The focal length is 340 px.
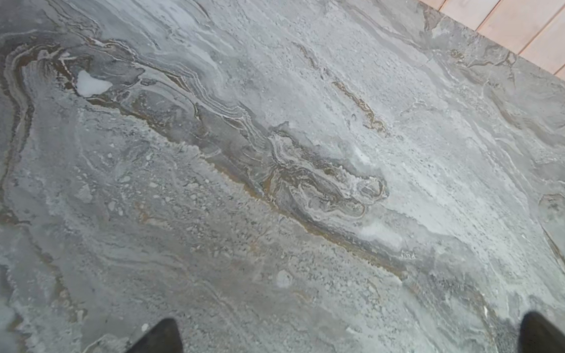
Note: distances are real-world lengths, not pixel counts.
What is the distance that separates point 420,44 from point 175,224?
316mm

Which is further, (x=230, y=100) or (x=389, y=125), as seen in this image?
(x=389, y=125)

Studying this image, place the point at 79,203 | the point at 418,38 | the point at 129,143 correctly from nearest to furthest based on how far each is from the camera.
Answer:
the point at 79,203 → the point at 129,143 → the point at 418,38

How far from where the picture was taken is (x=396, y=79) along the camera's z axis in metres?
0.334

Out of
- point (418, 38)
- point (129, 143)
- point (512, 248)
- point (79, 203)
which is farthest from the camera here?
point (418, 38)

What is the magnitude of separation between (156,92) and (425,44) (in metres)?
0.295

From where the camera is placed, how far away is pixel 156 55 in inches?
11.08

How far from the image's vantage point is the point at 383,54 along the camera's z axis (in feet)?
1.134

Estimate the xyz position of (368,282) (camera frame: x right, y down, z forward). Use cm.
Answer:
(6.1, 6.9, 23.8)

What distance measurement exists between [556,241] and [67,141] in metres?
0.404

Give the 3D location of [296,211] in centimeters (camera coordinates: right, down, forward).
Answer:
(1.2, 2.2, 25.0)

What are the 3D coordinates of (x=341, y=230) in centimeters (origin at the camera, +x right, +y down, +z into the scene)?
(4.5, 3.7, 25.1)

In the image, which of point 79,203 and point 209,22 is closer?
point 79,203

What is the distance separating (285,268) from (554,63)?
50.3 cm

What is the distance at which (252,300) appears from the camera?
0.726 feet

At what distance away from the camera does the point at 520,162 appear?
1.067 feet

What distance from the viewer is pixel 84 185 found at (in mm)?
231

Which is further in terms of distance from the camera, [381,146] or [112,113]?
[381,146]

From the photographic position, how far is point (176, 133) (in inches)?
10.13

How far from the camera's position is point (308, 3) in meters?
0.351

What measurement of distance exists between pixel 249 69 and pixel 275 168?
0.296 ft

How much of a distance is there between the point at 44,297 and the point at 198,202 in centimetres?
8.3

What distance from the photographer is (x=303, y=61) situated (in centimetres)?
31.3
